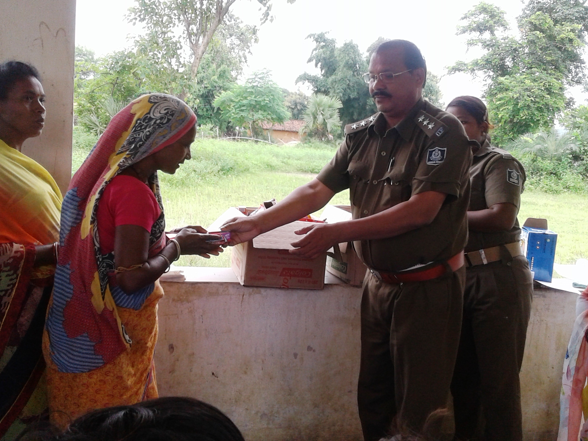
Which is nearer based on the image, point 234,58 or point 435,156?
point 435,156

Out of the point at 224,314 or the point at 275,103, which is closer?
the point at 224,314

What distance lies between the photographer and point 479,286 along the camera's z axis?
252cm

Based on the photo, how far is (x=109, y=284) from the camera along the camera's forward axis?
1.77m

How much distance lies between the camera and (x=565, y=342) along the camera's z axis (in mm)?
3041

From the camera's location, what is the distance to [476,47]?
4722 millimetres

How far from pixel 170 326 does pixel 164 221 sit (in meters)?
1.02

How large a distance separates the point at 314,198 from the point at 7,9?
5.22 ft

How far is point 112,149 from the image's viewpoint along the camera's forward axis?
1.76m

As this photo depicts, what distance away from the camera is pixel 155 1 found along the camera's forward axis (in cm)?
344

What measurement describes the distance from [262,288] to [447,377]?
103 cm

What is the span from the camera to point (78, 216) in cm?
177

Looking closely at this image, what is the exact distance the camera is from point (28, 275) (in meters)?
1.96

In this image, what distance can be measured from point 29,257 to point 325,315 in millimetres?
1471

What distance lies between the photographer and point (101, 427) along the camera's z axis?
0.65m

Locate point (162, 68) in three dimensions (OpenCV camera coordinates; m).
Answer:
(-0.85, -0.98, 3.49)

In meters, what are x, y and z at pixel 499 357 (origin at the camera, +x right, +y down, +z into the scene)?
(0.97, 0.65, 2.49)

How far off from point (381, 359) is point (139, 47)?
2459 millimetres

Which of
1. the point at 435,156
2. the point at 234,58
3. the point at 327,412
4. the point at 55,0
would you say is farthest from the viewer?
the point at 234,58

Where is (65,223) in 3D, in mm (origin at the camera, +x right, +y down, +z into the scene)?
(-747, 8, 1785)

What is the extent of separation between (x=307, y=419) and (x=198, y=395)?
1.98 feet

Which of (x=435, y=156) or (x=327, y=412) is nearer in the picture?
(x=435, y=156)

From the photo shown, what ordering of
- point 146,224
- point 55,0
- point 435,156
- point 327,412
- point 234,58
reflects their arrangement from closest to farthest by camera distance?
point 146,224 < point 435,156 < point 55,0 < point 327,412 < point 234,58
